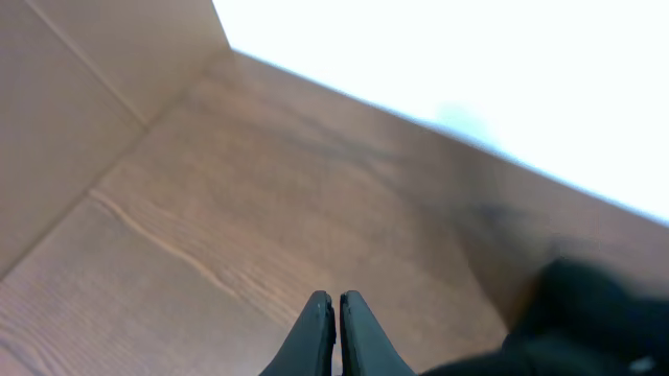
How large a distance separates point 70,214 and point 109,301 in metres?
0.155

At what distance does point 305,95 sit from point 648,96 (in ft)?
1.418

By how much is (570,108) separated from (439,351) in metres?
0.312

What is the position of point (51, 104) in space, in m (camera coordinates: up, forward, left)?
(0.103, 0.413, 0.351)

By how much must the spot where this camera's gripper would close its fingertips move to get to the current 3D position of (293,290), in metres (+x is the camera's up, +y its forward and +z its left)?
(-0.094, 0.327, 0.054)

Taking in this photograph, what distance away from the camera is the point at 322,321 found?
0.073 metres

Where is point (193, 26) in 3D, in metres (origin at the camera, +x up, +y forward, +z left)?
(0.260, 0.540, 0.230)

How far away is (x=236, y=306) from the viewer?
1.369ft

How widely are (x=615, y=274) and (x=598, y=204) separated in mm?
94

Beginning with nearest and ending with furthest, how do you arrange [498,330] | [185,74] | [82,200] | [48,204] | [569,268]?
[498,330], [569,268], [48,204], [82,200], [185,74]

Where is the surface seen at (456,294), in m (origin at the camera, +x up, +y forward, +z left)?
(-0.128, 0.410, -0.144)

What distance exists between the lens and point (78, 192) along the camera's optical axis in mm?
494

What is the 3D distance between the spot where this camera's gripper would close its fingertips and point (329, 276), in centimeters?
34.2

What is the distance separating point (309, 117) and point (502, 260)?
0.345m

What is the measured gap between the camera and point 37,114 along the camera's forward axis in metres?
0.404

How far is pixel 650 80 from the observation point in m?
0.315

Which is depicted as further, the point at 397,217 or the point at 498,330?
the point at 397,217

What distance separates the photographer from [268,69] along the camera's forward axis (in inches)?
23.51

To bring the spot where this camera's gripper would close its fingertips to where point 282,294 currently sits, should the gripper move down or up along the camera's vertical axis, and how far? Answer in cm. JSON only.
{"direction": "down", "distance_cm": 9.7}

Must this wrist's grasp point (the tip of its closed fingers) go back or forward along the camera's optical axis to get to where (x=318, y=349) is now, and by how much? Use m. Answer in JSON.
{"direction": "back", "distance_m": 0.032}

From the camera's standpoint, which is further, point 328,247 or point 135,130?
point 135,130

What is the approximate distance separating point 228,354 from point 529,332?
0.347 metres

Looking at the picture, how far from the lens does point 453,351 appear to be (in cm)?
38.2

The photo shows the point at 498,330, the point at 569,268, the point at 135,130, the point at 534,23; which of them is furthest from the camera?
the point at 135,130

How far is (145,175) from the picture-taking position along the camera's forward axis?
0.510 meters

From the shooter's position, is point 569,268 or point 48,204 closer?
point 569,268

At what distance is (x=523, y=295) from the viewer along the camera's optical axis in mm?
405
